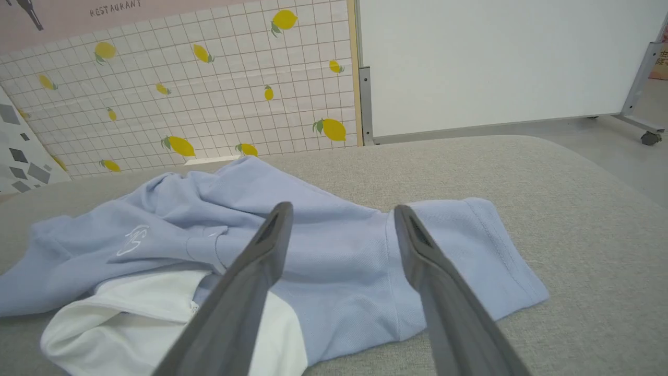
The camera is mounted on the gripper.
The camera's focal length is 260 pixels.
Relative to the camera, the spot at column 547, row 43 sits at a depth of 91.4 centimetres.
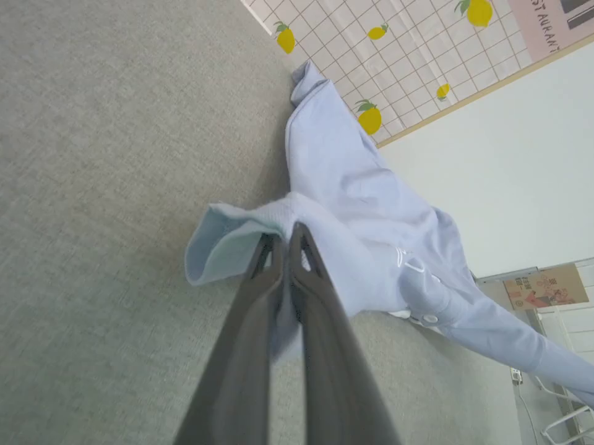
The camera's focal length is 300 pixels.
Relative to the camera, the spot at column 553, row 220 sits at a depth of 123.7 centimetres.
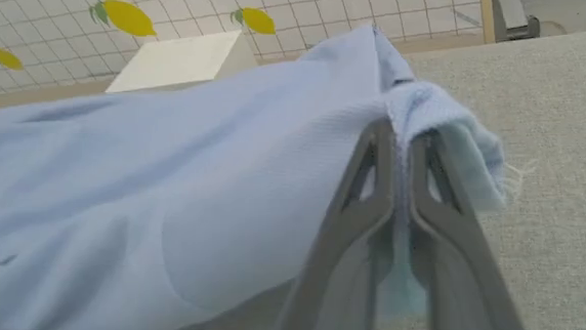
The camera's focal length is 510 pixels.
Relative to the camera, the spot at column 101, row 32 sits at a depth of 106.7 centimetres.
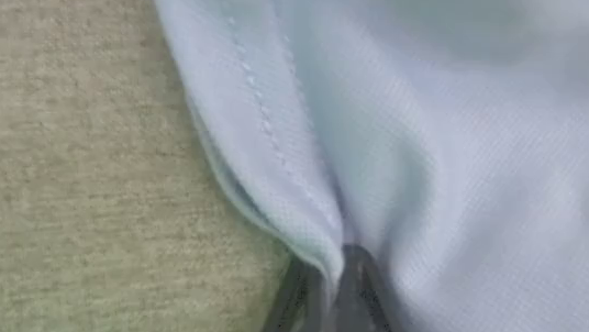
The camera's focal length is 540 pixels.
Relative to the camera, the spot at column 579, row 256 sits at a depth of 8.8 centimetres.
